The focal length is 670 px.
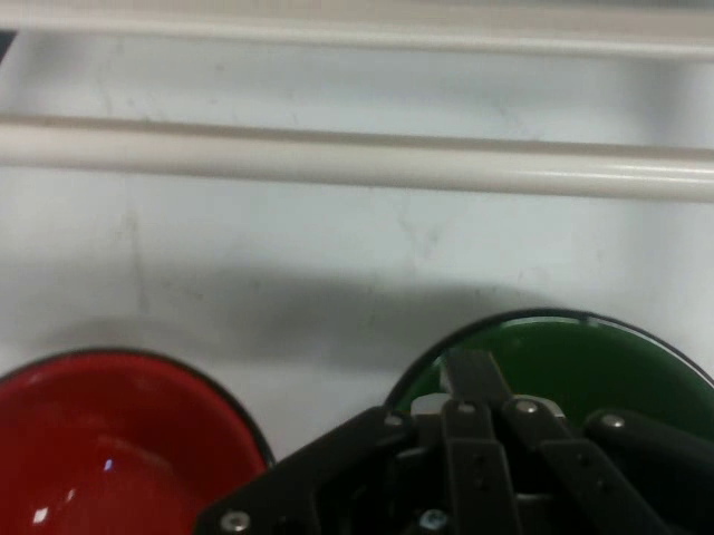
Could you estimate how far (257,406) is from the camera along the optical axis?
0.357m

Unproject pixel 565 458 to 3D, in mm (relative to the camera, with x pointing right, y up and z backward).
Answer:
(34, -32, -111)

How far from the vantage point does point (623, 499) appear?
0.331 ft

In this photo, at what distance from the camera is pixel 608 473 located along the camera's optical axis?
0.108 metres

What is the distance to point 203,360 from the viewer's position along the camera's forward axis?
0.366 meters

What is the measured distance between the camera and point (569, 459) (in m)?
0.111

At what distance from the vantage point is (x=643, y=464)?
12.8 centimetres

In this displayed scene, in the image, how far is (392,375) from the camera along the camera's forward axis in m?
0.360

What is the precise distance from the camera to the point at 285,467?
0.116 metres

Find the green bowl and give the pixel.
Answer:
(580, 358)
